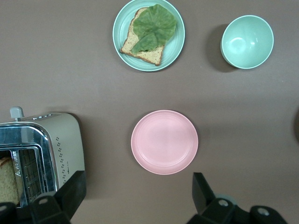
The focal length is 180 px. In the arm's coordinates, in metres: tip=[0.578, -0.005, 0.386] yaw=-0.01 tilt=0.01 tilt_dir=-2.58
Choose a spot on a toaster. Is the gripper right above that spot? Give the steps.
Toaster: pixel (39, 156)
Going straight down, the gripper lands at: (149, 122)
Error right in the picture ≈ -0.231 m
Error up in the picture ≈ -0.044 m
Picture right, in the arm's axes = (cos(yaw), sin(yaw)) = (cos(-0.01), sin(-0.01)) = (1.000, -0.010)
Picture up, in the arm's axes = (-sin(yaw), cos(yaw)) = (0.010, 1.000)
Move = error right × picture right + error up × picture up = -0.231 × (1.000, -0.010) + (-0.044) × (0.010, 1.000) = (-0.231, -0.042) m
Target = tip + move = (0.578, -0.005) + (-0.231, -0.042) = (0.347, -0.047) m
Distance to move = √((-0.231)² + (-0.042)²) = 0.235 m
Lined up (within 0.02 m)? 0.235 ≥ 0.02, so no
